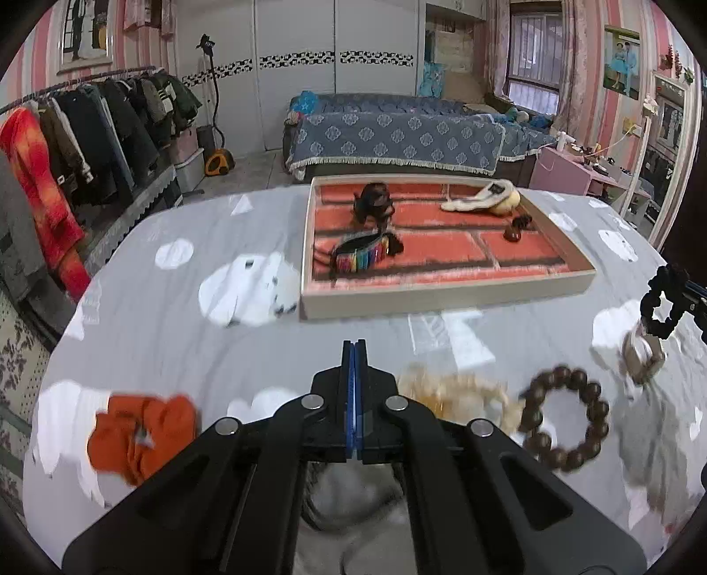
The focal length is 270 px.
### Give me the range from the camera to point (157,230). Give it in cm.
34 centimeters.

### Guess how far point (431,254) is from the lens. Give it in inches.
12 inches.

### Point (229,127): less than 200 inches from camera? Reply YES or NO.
YES.

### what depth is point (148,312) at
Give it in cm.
23 centimeters.

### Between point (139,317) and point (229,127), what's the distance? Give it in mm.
3420 millimeters.

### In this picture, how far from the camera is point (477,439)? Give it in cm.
6 centimeters.

